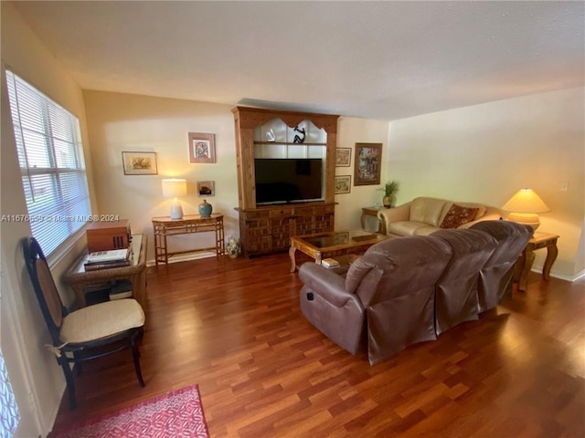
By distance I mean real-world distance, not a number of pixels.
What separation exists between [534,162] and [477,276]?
232cm

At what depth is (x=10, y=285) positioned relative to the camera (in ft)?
4.28

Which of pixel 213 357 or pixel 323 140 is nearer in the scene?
pixel 213 357

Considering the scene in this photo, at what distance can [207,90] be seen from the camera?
3.28 meters

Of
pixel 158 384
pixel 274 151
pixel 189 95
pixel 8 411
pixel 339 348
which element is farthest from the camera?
pixel 274 151

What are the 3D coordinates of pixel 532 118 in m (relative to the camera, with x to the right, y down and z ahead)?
(3.17, -1.33, 3.53)

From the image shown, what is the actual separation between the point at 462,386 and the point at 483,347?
1.81ft

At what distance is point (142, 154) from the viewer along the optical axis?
3688 millimetres

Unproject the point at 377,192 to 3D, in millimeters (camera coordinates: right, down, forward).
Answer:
(1821, -561, 5758)

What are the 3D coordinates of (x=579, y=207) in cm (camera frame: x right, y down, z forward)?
(352, -14, 328)

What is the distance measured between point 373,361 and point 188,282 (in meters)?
2.37

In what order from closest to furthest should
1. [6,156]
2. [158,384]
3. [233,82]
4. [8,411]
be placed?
1. [8,411]
2. [6,156]
3. [158,384]
4. [233,82]

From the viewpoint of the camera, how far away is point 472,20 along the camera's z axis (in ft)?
5.61

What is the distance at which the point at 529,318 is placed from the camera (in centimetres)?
255

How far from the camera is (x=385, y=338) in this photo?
1.96 metres

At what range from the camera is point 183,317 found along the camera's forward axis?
8.54 ft

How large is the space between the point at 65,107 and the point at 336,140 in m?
3.87

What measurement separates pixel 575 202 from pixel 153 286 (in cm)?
528

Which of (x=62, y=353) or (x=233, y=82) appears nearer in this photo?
(x=62, y=353)

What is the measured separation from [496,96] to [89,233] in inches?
198

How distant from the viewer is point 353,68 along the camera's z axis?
100 inches

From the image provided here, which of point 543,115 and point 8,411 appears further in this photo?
point 543,115

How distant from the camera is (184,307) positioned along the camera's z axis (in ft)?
9.12
